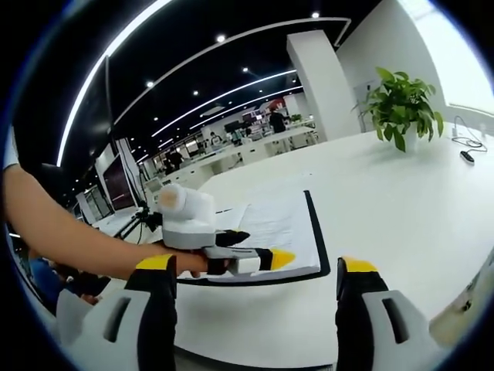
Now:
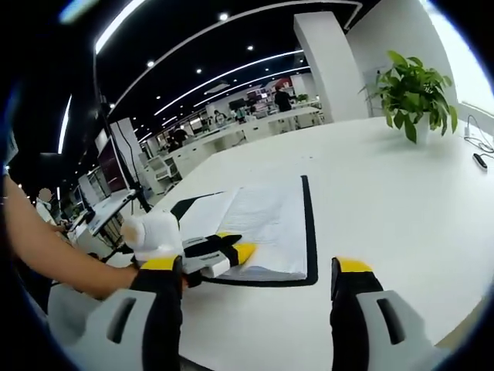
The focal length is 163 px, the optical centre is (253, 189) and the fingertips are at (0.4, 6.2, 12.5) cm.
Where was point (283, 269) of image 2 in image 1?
[298, 266]
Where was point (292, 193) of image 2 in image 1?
[298, 206]
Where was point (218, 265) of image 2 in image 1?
[247, 261]
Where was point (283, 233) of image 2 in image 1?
[295, 237]
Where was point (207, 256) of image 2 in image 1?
[236, 249]
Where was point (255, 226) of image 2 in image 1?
[268, 233]
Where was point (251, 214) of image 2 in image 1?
[263, 224]
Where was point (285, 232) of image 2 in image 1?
[297, 235]
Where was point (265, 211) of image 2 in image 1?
[276, 221]
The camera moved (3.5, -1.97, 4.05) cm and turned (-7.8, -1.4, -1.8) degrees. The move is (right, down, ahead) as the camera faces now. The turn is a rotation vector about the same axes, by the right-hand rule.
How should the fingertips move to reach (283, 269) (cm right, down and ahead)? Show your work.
In image 1: (298, 266)
Lens distortion: significant, but it mostly cancels in the depth
With the camera's turn undone = (298, 266) rotated by (7.8, 1.4, 1.8) degrees = (298, 242)
Parallax in y = 242 - 269 = -27 px
Pixels from centre = 242 - 189 = 53 px
Depth = (focal length · move down - pixels from centre · move ahead) / parallax = (163 · (-1.97) - 53 · 4.05) / (-27) = (-321.11 - 214.65) / (-27) = -535.76 / (-27) = 19.8 cm
Right of the camera ≈ 4.0 cm
Down from the camera ≈ 10.6 cm
Offset = (right, down, depth) - fingertips = (4.0, 10.6, 19.8) - (0.4, 6.2, 12.5) = (3.6, 4.4, 7.3) cm
If I closed now, would that point be between the fingertips? no
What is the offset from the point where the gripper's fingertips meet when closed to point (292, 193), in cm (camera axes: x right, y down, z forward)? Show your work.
In image 1: (298, 206)
Lens distortion: small
With the camera's turn undone = (298, 206) rotated by (7.8, 1.4, 1.8) degrees = (302, 185)
Parallax in x = 302 - 292 = 10 px
Pixels from centre = 302 - 253 = 49 px
Depth = (focal length · move right - pixels from centre · move ahead) / parallax = (163 · 3.5 - 49 · 4.05) / 10 = (570.5 - 198.45) / 10 = 372.05 / 10 = 37.2 cm
Right of the camera ≈ 9.1 cm
Down from the camera ≈ 0.9 cm
Offset = (right, down, depth) - fingertips = (9.1, 0.9, 37.2) - (0.4, 6.2, 12.5) = (8.7, -5.3, 24.7) cm
If I closed now, would that point be between the fingertips? no
